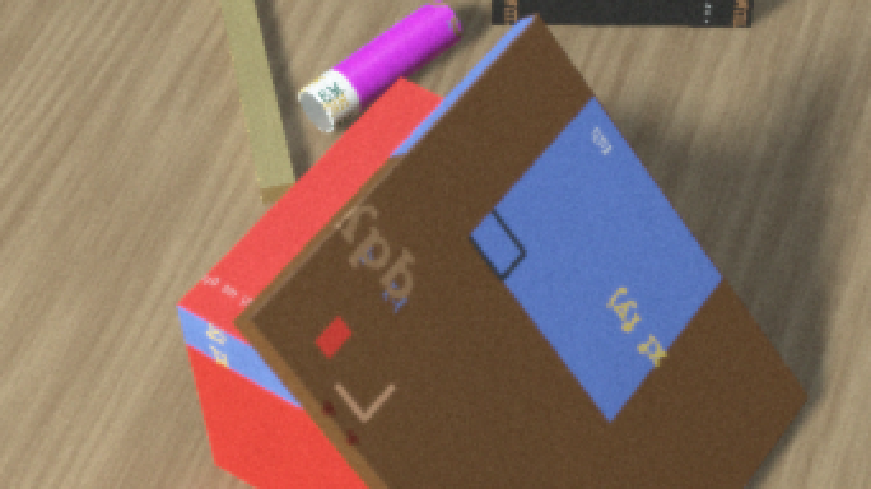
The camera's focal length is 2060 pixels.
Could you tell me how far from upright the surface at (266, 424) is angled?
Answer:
approx. 0°
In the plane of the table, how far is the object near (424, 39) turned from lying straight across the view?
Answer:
approx. 43°
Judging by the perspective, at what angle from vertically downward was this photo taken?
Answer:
approx. 40°
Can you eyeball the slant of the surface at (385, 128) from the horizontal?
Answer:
approx. 0°
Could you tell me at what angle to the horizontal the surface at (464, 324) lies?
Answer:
approx. 48°
